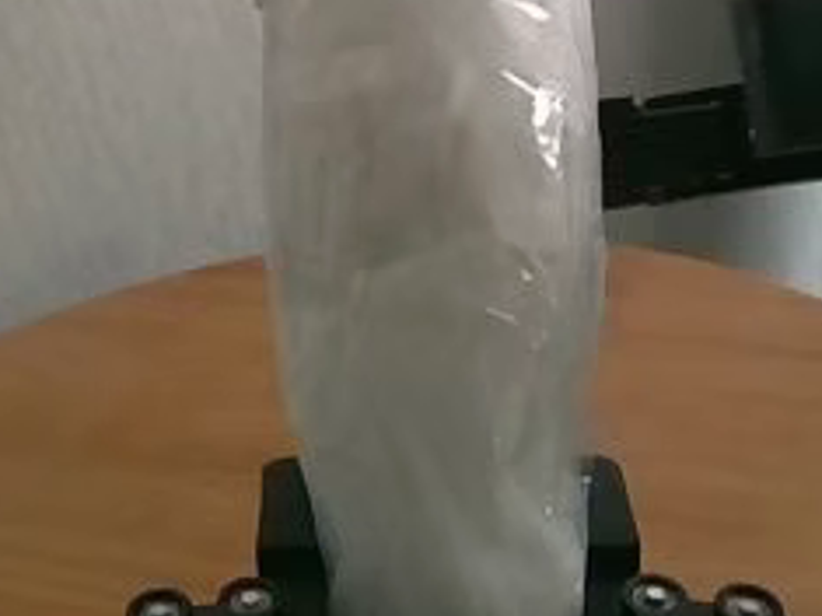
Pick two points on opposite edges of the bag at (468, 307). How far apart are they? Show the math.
Real size ≈ 3.7 cm
Opposite edges: (275, 299), (600, 314)
Size in the image = √((600 − 275)² + (314 − 299)²) = 325 px
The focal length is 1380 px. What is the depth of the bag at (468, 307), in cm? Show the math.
Distance = focal length × real size ÷ size in the image = 1380 × 3.7 ÷ 325 = 15.7 cm
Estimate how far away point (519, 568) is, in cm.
14.9
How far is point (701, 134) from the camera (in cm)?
22.9
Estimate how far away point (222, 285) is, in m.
0.60
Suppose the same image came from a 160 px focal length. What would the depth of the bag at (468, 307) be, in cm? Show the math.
Distance = focal length × real size ÷ size in the image = 160 × 3.7 ÷ 325 = 1.8 cm
